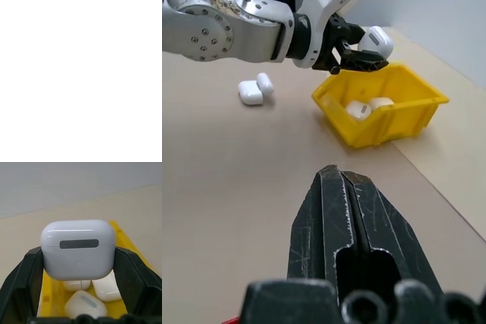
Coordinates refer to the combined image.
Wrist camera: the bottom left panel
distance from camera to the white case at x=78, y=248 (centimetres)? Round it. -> around 8 cm
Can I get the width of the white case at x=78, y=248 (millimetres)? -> around 46 mm
